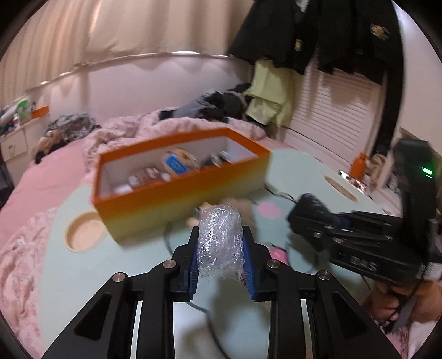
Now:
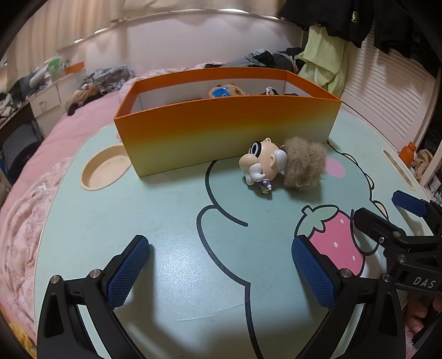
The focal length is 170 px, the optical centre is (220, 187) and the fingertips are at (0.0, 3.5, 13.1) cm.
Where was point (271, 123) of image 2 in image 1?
[211, 187]
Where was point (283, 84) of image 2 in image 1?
[225, 141]
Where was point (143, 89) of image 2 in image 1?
[107, 160]
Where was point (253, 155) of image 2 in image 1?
[195, 219]
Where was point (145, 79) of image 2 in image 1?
[109, 152]
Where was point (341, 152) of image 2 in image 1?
[278, 193]
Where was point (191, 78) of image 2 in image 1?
[146, 147]
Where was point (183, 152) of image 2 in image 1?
[145, 221]
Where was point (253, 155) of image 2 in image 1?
[195, 218]
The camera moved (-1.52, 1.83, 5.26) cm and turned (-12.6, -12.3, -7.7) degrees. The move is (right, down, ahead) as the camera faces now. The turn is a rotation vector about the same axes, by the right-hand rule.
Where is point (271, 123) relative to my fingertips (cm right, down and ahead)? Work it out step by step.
Match in image 1: (211, 187)
Lens distortion: too large to triangulate
Depth ≈ 14.7 cm
Right of the camera ≈ 4.7 cm
Down from the camera ≈ -6.0 cm
From the fingertips = (right, down, depth) − fingertips = (4.7, -6.0, 14.7) − (0.0, 3.5, 13.1) = (4.7, -9.5, 1.6) cm
Would the fingertips close on that exact spot? no
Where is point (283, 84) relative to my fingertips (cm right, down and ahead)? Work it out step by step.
Match in image 1: (225, 141)
Lens distortion: too large to triangulate
Depth ≈ 23.6 cm
Right of the camera ≈ 10.7 cm
Down from the camera ≈ -17.6 cm
From the fingertips = (right, down, depth) − fingertips = (10.7, -17.6, 23.6) − (0.0, 3.5, 13.1) = (10.7, -21.1, 10.5) cm
Would the fingertips close on that exact spot? no
